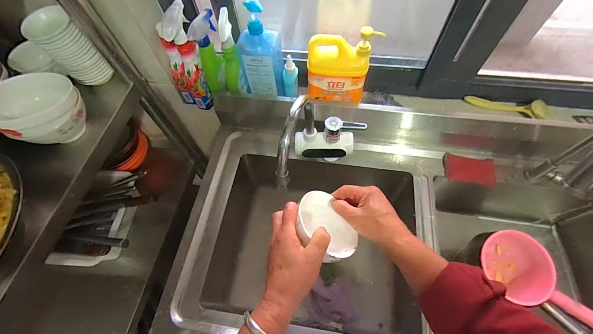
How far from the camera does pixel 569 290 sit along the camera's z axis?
798mm

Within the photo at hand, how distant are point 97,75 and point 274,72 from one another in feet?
1.388

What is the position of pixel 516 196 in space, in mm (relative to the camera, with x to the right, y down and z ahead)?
(728, 99, 885)

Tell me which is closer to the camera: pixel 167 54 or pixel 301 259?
pixel 301 259

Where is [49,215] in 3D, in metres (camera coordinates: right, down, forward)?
(-0.469, 0.092, 0.507)

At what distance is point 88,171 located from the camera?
575 mm

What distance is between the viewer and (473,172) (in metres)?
0.702

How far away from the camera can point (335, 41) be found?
60.5 cm

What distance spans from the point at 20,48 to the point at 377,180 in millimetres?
1003

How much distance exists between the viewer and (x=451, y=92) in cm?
76.0

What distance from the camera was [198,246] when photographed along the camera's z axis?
65.8 centimetres

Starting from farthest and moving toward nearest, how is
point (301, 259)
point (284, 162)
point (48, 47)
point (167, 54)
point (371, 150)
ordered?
point (371, 150)
point (167, 54)
point (48, 47)
point (284, 162)
point (301, 259)

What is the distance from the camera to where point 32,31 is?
0.526 m

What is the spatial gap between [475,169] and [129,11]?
35.84 inches

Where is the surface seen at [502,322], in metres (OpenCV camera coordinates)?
(0.221, 0.166, 0.286)

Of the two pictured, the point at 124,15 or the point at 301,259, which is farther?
the point at 124,15

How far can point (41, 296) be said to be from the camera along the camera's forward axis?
0.804m

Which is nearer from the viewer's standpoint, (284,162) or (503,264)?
(284,162)

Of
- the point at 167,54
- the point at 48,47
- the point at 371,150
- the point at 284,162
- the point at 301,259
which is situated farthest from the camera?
the point at 371,150

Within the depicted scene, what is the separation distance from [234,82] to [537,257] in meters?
0.894

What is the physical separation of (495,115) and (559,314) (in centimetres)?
52.6

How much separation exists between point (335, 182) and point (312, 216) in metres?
0.487

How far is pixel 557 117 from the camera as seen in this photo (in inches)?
29.58
